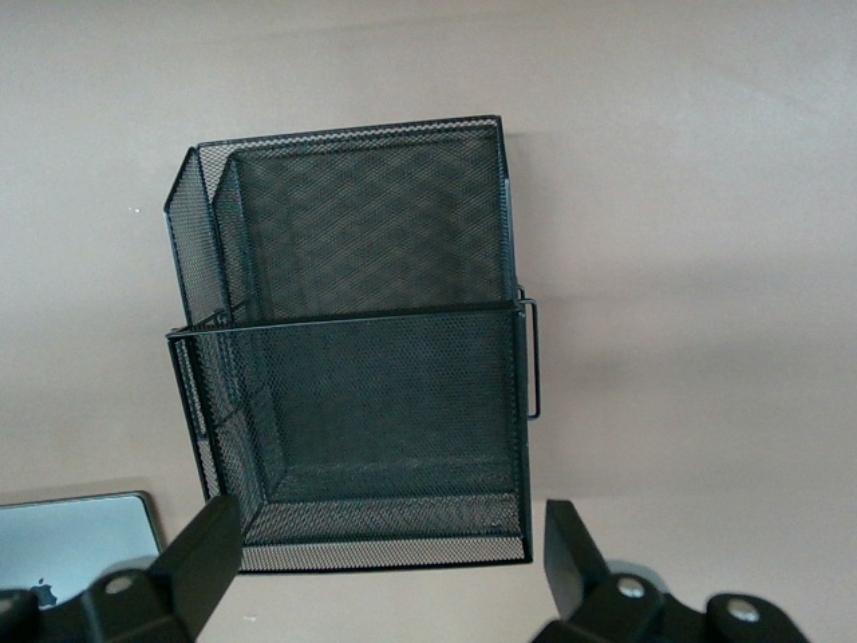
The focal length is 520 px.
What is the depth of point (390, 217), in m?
0.485
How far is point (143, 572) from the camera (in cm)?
11.2
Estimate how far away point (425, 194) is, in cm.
47.9
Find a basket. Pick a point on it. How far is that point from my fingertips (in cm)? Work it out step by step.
Where the fingertips would meet: at (397, 512), depth: about 16.4 cm
Basket: at (350, 354), depth: about 51.3 cm
Ahead = object depth - fingertip depth = 51.3 - 16.4 = 34.9 cm
Right of the fingertips: about -7.0 cm
Down from the fingertips: about -3.0 cm
Distance = sqrt(ahead^2 + right^2 + down^2) = sqrt(34.9^2 + (-7.0)^2 + (-3.0)^2) = 35.7 cm
